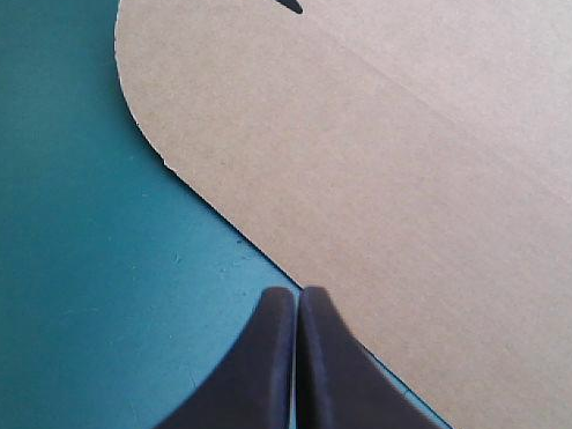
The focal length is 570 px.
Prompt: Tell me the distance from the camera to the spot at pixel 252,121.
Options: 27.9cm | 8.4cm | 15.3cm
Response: 27.9cm

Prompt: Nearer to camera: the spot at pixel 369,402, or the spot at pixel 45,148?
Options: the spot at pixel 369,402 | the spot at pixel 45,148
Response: the spot at pixel 369,402

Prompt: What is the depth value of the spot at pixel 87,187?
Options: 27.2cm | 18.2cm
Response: 27.2cm

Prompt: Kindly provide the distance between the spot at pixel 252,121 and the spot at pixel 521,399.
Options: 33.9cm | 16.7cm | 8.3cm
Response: 16.7cm

